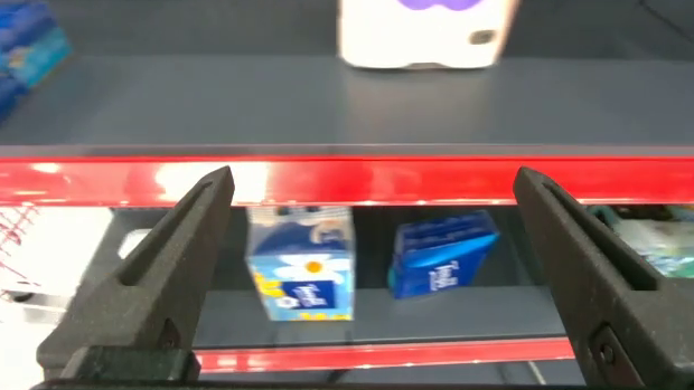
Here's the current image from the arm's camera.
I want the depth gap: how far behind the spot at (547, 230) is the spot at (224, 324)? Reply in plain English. Around 51.1 cm deeper.
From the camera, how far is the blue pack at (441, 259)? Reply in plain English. Around 57.1 cm.
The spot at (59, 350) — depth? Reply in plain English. Close to 6.5 cm.
